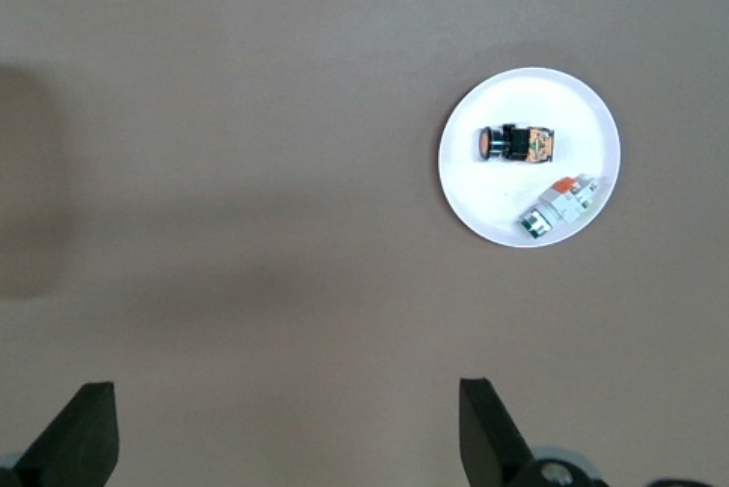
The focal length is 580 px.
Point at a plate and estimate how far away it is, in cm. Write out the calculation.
Position in the image: (491, 192)
Edge pixels: (439, 157), (619, 157)
Size in the image = 619 - 439 = 180 px
Actual size ≈ 18.6 cm
Depth = focal length × actual size / size in the image = 580 × 18.6 / 180 = 59.9 cm
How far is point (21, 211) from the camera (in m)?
0.632
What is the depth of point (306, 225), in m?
0.626
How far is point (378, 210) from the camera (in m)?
0.623
